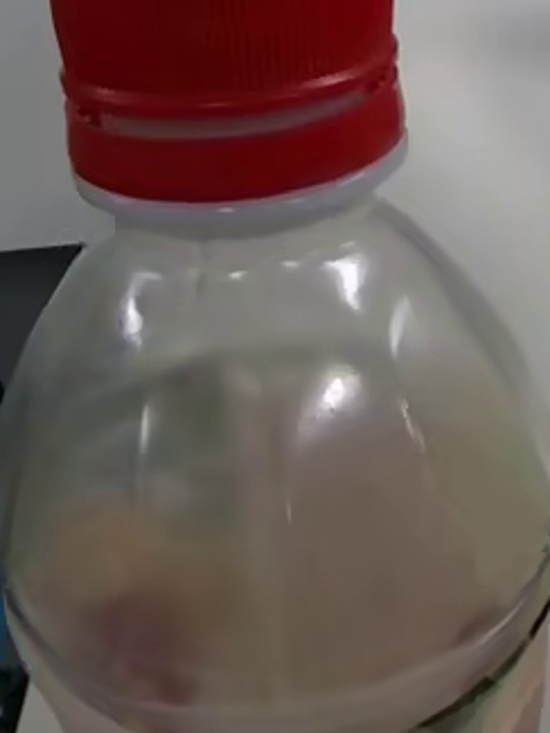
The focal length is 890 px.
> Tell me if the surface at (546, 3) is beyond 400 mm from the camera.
Yep
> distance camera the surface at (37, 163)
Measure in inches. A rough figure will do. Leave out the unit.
75
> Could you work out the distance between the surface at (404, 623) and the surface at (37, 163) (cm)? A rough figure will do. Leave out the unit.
195
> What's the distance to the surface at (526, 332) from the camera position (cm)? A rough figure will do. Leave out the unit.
38
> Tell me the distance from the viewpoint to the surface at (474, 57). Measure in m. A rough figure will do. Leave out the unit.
0.71
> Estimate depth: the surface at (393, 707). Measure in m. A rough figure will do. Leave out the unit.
0.09
